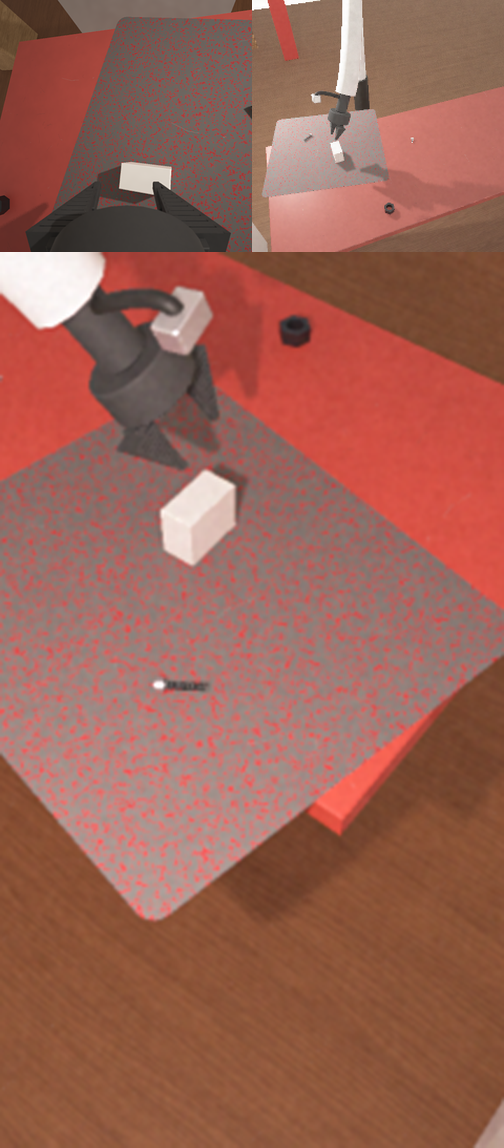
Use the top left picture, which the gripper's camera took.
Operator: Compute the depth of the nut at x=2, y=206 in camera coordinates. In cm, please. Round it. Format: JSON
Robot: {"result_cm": 31}
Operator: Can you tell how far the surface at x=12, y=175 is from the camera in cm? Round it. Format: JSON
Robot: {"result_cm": 33}
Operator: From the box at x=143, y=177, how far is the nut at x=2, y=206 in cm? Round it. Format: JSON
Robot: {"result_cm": 30}
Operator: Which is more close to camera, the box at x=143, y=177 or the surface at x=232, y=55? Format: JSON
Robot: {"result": "box at x=143, y=177"}
